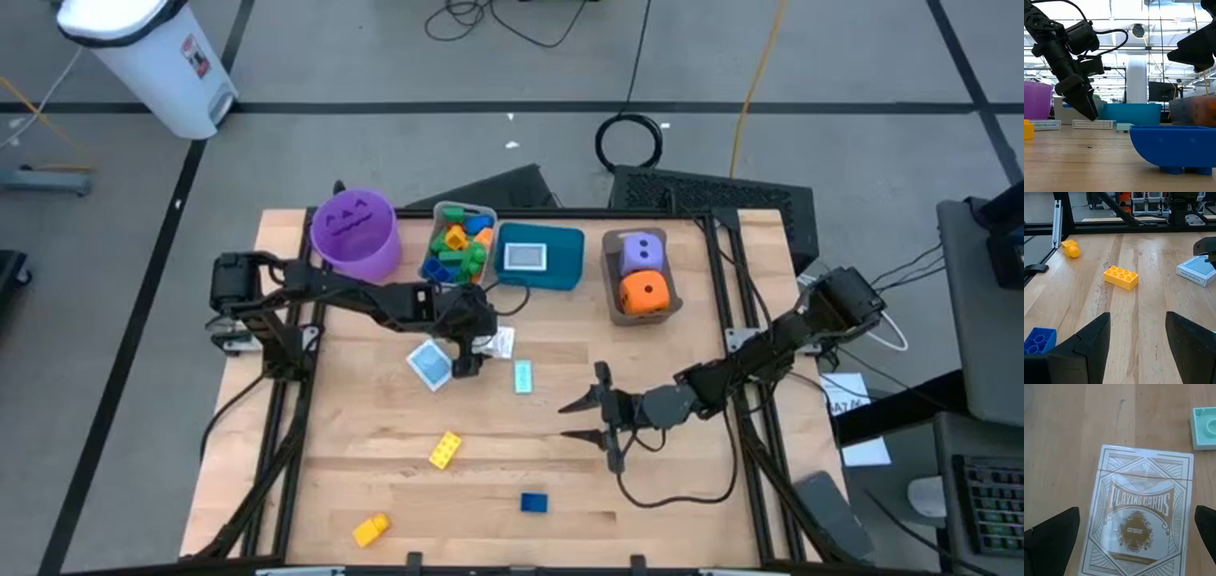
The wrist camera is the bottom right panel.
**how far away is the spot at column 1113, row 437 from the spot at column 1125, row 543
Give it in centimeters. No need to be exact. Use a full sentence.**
Going straight from the spot at column 1125, row 543 to the spot at column 1113, row 437 covers 9 cm.

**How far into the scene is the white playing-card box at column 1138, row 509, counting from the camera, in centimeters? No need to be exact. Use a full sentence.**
The white playing-card box at column 1138, row 509 appears at a camera distance of 13 cm.

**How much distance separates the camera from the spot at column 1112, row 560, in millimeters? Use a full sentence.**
Looking through the camera, the spot at column 1112, row 560 is about 124 mm away.

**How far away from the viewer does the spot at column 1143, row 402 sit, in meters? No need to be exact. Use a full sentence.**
The spot at column 1143, row 402 has a depth from the camera of 0.15 m.

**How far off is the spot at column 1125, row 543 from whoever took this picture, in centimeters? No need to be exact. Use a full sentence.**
The spot at column 1125, row 543 appears at a camera distance of 13 cm.

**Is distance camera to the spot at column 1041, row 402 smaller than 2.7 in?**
No.

